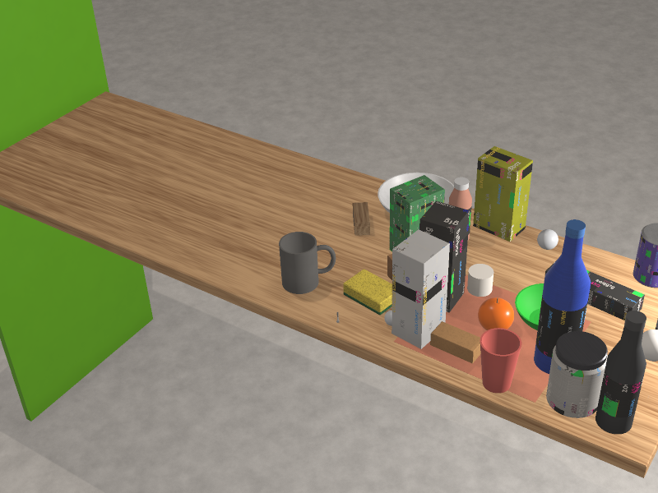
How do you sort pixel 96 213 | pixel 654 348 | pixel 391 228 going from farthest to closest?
pixel 96 213
pixel 391 228
pixel 654 348

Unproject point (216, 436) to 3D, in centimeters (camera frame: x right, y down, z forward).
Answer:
(-32.2, 54.6, 268.9)

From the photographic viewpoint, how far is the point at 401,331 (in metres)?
1.736

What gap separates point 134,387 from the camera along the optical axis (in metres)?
2.858

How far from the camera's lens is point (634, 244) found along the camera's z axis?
131.86 inches

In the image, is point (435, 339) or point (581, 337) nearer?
point (581, 337)

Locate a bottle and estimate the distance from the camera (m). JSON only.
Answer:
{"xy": [623, 378], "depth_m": 1.472}

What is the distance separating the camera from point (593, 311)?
179.4 cm

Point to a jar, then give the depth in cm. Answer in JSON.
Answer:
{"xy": [576, 374], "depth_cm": 151.2}

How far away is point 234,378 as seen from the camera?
287.5cm

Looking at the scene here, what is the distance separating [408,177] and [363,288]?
397 millimetres

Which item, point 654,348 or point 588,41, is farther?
point 588,41

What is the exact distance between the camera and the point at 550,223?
3470mm

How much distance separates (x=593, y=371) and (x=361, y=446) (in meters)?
1.233

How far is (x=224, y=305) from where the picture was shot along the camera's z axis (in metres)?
3.155

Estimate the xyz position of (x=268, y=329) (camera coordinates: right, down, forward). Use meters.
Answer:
(-0.197, 0.272, 3.048)

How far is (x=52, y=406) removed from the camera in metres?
2.806

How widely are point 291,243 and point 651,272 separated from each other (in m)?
0.704

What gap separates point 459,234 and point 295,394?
1237 millimetres
